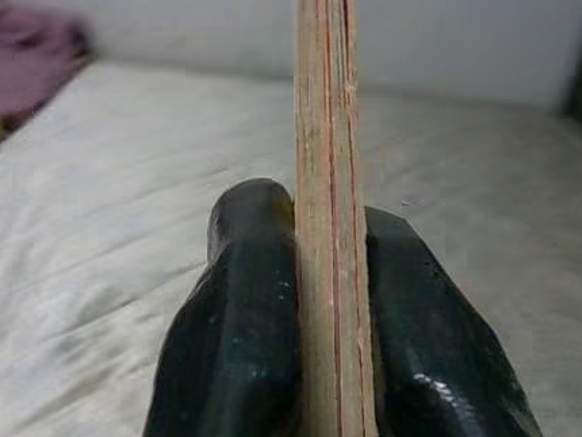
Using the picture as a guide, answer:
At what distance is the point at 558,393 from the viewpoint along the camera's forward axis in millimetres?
642

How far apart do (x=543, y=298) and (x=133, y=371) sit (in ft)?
1.86

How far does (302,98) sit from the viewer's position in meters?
0.10

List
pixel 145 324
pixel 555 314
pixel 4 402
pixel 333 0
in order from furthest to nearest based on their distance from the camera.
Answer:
pixel 555 314
pixel 145 324
pixel 4 402
pixel 333 0

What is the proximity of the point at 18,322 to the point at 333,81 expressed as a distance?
0.63m

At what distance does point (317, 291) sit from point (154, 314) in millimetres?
610

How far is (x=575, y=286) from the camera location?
83.5 cm

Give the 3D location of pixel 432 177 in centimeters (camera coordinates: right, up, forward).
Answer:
(27.0, 7.9, 106.1)

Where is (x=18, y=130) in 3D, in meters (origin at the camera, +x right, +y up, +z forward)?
(-0.498, 0.161, 0.982)

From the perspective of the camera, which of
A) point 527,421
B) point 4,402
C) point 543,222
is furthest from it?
point 543,222

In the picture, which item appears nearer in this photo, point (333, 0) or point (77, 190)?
point (333, 0)

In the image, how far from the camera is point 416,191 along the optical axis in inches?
39.28

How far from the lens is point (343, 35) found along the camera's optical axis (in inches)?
3.21

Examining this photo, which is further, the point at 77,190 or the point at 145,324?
the point at 77,190

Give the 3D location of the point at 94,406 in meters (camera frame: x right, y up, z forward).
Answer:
(-0.189, -0.179, 0.534)

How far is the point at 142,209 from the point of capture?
82.8 centimetres

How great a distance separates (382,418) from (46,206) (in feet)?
2.72

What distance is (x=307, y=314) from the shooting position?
6.9cm

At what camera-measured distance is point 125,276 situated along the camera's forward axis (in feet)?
2.28

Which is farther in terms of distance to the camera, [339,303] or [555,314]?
[555,314]

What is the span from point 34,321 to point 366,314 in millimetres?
628

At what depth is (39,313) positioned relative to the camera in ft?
2.04

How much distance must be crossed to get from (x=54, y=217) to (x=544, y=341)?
68.1cm
